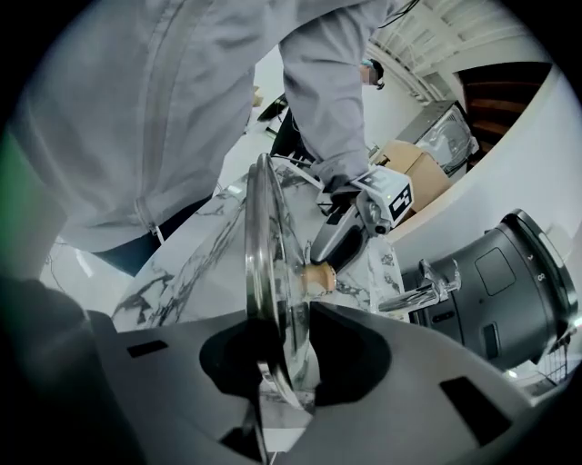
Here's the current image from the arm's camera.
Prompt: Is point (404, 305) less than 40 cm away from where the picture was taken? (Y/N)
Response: Y

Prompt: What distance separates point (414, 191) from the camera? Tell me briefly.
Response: About 54.9 cm from the camera.

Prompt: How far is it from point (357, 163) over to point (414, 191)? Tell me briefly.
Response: Roughly 62.7 cm.

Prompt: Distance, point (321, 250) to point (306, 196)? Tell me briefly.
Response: My estimate is 19.7 cm.

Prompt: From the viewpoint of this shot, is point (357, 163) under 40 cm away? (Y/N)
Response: Y

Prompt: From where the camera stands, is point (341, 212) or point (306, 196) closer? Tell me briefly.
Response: That would be point (341, 212).

